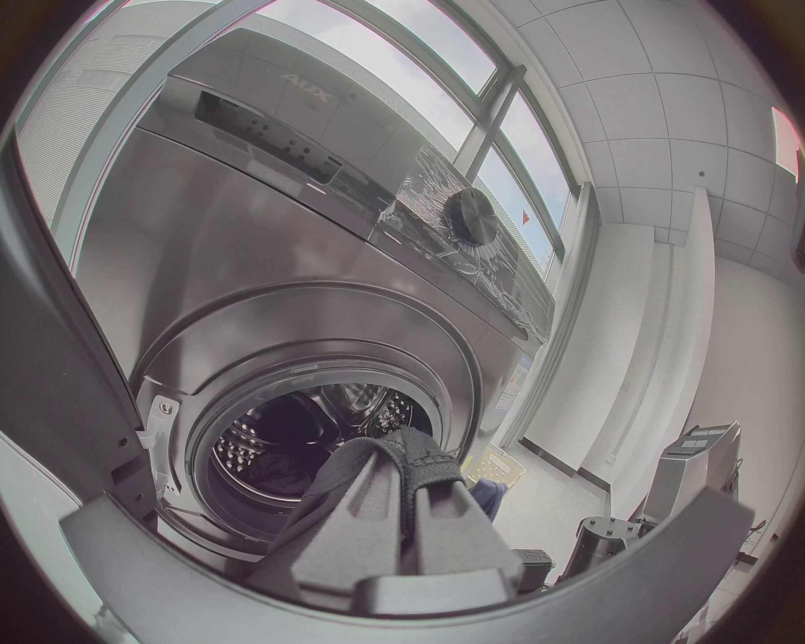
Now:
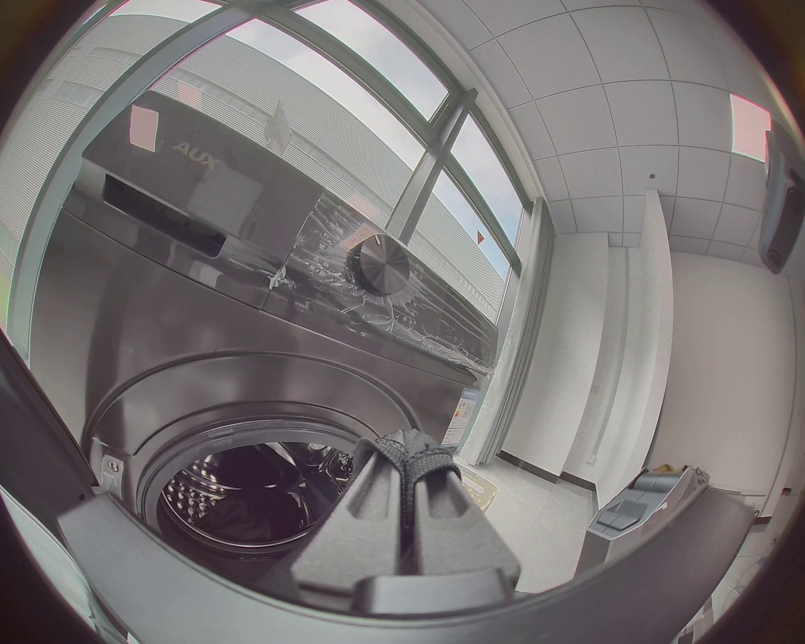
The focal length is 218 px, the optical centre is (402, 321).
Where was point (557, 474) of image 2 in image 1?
[575, 469]
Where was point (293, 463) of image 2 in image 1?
[335, 422]
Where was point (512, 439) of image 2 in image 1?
[535, 428]
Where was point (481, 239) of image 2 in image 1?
[526, 219]
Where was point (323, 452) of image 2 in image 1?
[366, 412]
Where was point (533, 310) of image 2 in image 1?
[572, 298]
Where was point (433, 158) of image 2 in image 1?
[482, 132]
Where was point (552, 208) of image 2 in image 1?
[600, 194]
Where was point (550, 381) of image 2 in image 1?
[581, 374]
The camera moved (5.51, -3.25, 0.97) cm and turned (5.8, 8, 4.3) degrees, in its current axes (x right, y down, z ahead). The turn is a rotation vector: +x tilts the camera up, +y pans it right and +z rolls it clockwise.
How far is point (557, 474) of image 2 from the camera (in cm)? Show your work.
Same point in image 1: (575, 469)
Lens distortion: too large to triangulate
Depth by eye ≈ 161.6 cm
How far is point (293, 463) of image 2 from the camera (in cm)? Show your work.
Same point in image 1: (335, 422)
Lens distortion: too large to triangulate
Depth by eye ≈ 47.0 cm
